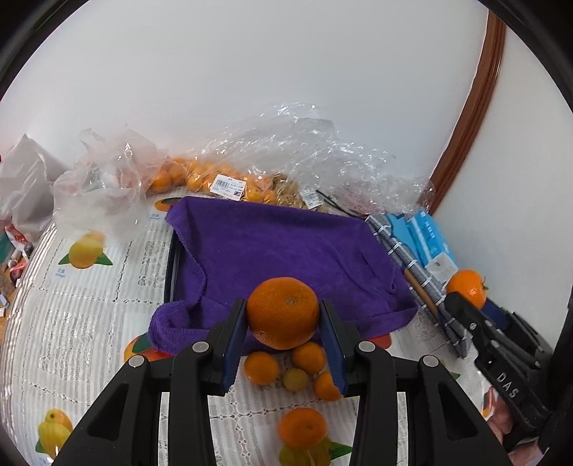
I need the depth offset of the purple towel located at (272, 251) relative to the mandarin located at (283, 310), please. (Unit: inches) 8.3
camera to the tiny yellow fruit located at (294, 379) distance pls
(Unit: inches) 7.0
Which of the spot at (280, 193) and the spot at (149, 298) is the camera farther from? spot at (280, 193)
What distance separates the spot at (354, 133) from the camera in inches? 17.7
When you look at this picture and think about how far things are from the camera, which would you say is nearer, the spot at (414, 333) or the spot at (341, 185)? spot at (414, 333)
